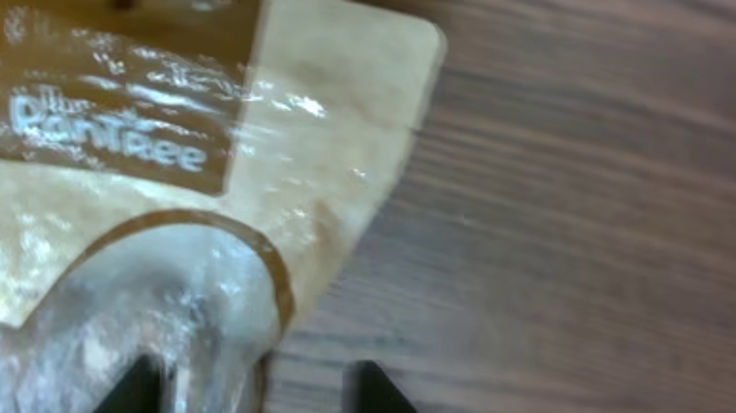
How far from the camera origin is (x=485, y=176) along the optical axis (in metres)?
0.187

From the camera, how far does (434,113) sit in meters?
0.180

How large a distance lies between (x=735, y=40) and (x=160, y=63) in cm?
14.4

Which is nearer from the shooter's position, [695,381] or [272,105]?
[272,105]

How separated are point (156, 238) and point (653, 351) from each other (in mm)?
154

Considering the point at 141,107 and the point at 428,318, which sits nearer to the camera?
the point at 141,107

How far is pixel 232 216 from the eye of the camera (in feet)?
0.546

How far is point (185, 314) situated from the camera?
0.179 metres

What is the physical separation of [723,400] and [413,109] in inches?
5.36

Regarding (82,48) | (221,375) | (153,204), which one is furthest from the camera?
(221,375)

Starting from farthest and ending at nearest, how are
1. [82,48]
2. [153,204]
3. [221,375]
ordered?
[221,375] → [153,204] → [82,48]

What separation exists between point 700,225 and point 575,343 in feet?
0.166

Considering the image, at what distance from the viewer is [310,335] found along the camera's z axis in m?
0.214

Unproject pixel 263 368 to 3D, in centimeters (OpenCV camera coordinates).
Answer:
(-3.8, 5.8, 22.1)

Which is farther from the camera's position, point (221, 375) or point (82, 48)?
point (221, 375)

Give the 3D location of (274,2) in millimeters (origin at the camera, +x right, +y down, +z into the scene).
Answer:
(-22, -49, 144)

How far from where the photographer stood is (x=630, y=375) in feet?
0.689

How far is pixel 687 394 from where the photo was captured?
0.692 feet

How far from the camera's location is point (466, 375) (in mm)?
215

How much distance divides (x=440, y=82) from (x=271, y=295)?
0.257 ft

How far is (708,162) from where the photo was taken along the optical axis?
181 millimetres

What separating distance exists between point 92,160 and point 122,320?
0.051 meters

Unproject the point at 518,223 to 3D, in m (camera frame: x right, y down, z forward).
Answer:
(0.044, 0.005, 0.192)
